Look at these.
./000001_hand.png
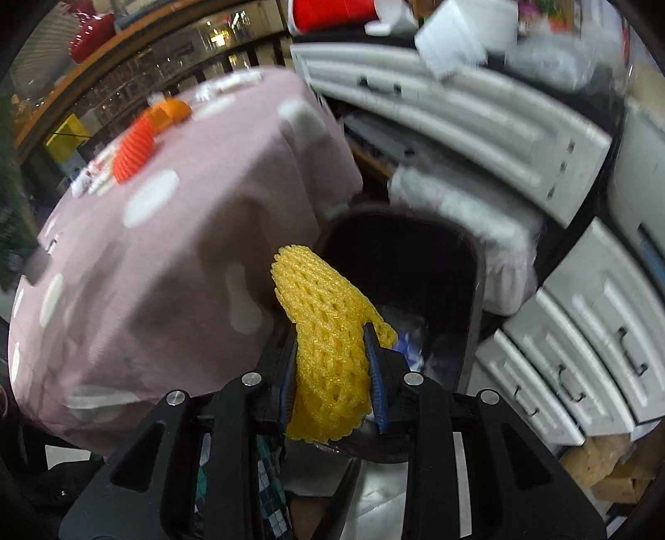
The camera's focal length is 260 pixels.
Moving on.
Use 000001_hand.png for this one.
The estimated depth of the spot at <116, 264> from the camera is 138 mm.
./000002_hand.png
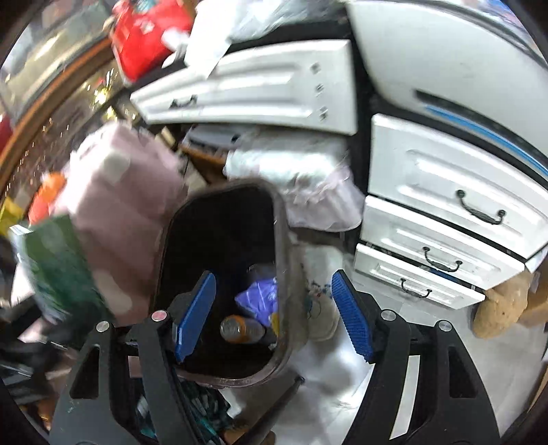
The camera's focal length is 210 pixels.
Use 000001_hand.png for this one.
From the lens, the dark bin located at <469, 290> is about 275 mm away.
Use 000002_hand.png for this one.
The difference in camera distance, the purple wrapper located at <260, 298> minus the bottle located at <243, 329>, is 80 mm.
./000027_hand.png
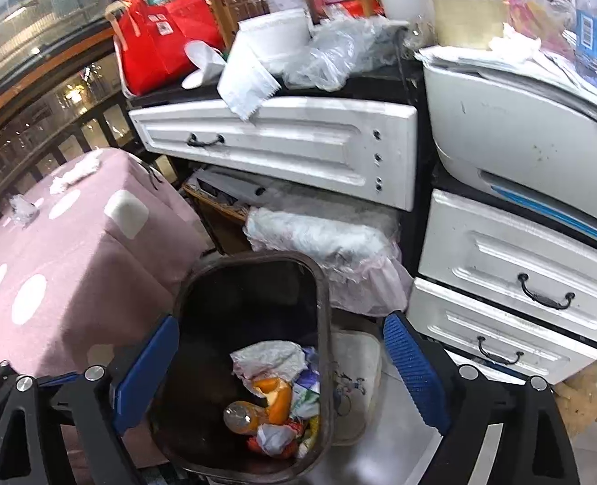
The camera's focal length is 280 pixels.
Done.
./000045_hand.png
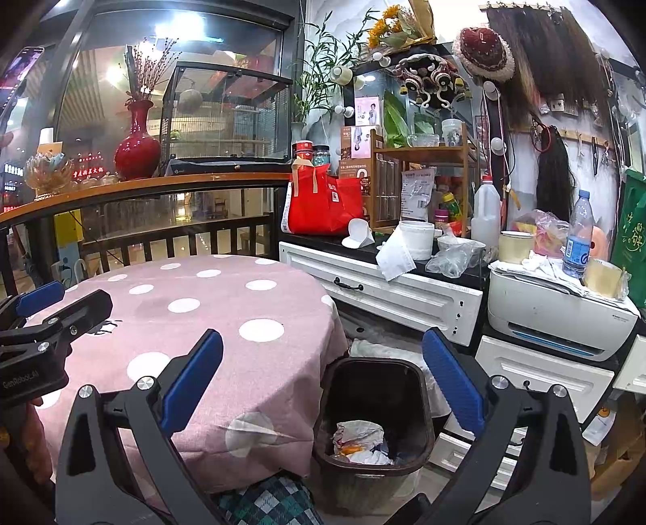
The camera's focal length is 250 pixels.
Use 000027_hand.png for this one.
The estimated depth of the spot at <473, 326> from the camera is 423 mm.
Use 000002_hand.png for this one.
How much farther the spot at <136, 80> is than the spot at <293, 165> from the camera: 76 mm.
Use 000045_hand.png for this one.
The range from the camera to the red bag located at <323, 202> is 857 mm.
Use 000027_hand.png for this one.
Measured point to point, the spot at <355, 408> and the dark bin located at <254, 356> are 243 mm apart.
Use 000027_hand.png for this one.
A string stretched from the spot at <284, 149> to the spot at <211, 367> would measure 369 mm.
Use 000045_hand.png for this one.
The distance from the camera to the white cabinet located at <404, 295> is 635 mm.
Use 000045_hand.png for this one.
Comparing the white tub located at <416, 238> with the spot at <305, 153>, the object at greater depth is the spot at <305, 153>.
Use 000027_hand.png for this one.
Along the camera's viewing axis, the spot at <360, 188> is 386 mm out.
